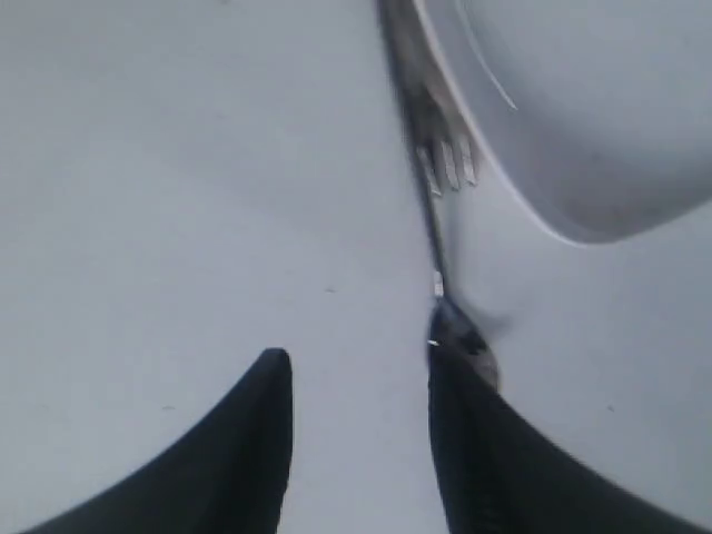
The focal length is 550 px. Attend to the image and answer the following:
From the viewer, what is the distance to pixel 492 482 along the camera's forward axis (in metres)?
0.073

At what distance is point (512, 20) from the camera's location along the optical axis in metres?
0.239

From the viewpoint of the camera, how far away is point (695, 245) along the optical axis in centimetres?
25.4

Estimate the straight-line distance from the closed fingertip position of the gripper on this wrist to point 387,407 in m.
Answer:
0.117

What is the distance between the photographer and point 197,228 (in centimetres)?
21.8

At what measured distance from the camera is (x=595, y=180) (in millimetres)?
240

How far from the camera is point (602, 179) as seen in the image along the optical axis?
0.241m

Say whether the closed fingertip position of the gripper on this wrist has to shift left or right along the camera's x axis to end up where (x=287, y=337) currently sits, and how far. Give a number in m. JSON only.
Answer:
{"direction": "left", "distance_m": 0.029}

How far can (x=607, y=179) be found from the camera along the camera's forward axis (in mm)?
242

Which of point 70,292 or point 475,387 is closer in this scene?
point 475,387

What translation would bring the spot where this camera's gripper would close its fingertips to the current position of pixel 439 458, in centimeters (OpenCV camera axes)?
(1.5, 1.1, -1.1)

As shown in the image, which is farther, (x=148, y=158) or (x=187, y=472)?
(x=148, y=158)

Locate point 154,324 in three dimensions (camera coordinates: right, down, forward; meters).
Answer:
(-0.078, 0.032, 0.215)

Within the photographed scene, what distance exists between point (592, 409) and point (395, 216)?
124 millimetres

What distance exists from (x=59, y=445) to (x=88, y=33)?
15.8cm

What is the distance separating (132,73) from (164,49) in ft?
0.051

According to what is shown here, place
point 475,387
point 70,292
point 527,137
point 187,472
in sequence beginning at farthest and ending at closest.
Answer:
1. point 527,137
2. point 70,292
3. point 475,387
4. point 187,472

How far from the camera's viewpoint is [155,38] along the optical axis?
21.9 cm

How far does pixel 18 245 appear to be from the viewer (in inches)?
8.19

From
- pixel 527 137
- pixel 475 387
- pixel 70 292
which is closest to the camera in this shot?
pixel 475 387

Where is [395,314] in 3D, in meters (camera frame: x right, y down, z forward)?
(0.017, 0.030, 0.230)

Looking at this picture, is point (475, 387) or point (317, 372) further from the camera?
point (317, 372)

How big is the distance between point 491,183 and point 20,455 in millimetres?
215

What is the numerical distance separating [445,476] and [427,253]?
0.444ft

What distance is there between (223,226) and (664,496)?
23.1 cm

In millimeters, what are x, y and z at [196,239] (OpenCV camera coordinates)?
(-63, -1, 218)

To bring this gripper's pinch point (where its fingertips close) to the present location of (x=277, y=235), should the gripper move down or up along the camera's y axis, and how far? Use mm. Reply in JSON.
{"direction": "up", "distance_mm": 35}
